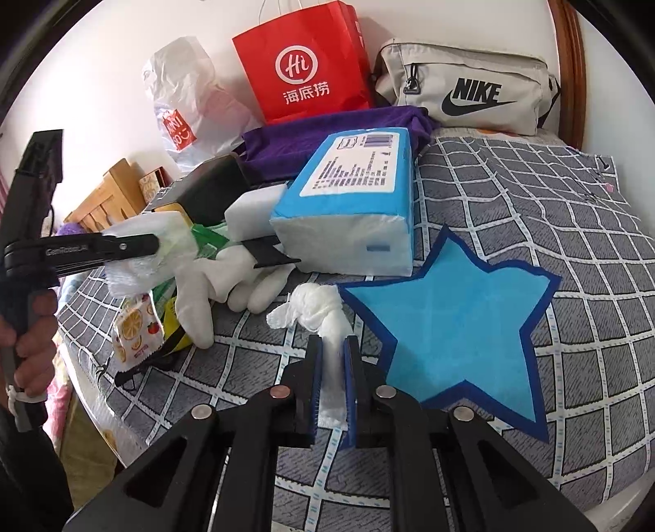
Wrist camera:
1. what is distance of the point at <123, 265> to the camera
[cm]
~15.7 centimetres
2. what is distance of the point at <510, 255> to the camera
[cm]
~14.6 centimetres
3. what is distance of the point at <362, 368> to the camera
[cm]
~9.0 centimetres
